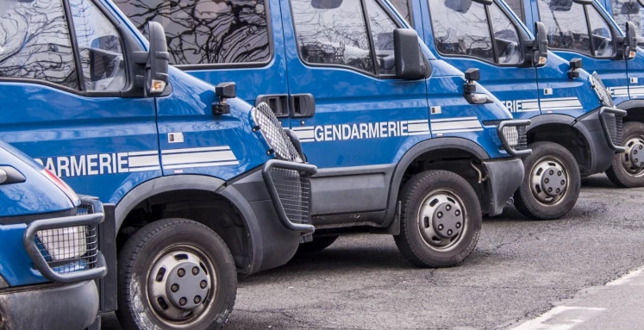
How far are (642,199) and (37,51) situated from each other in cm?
879

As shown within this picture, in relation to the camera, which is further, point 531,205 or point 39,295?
point 531,205

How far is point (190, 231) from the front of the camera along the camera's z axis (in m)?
7.44

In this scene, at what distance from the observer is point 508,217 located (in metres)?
13.3

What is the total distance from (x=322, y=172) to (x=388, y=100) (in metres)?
0.72

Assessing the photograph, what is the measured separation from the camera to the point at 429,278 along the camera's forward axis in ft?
32.0

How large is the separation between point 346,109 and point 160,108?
8.15 ft

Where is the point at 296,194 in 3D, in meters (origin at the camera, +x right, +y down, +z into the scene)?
(-0.14, 0.16, 8.05)

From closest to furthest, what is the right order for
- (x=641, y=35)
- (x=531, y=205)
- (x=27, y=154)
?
(x=27, y=154)
(x=531, y=205)
(x=641, y=35)

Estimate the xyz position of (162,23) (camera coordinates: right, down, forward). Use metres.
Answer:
(-0.97, -0.86, 8.98)

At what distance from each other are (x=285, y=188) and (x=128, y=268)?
1.07m

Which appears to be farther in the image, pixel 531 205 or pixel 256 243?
pixel 531 205

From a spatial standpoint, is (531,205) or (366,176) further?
(531,205)

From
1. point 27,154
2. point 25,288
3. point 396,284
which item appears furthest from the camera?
point 396,284

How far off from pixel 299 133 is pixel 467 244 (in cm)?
158

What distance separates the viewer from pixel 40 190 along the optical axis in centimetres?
546

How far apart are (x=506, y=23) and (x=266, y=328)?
5.09 metres

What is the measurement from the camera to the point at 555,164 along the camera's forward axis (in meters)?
13.0

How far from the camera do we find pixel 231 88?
7508 mm

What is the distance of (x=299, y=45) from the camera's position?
31.1ft

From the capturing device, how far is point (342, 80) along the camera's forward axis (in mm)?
9644

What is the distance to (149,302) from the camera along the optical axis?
737 centimetres

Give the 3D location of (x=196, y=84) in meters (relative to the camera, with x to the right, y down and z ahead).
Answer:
(-0.64, -0.41, 7.56)
